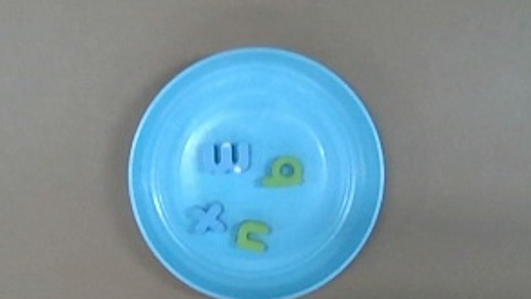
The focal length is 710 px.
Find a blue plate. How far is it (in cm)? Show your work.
Position in the image: (256, 156)
Edge pixels: (129, 176), (383, 176)
Apparent size = 383 - 129 = 254 px
Real size ~ 19.8 cm
Depth = focal length * real size / apparent size = 710 * 19.8 / 254 = 55.3 cm
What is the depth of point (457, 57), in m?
0.574
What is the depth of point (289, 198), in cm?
57.0
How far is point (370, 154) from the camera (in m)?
0.553
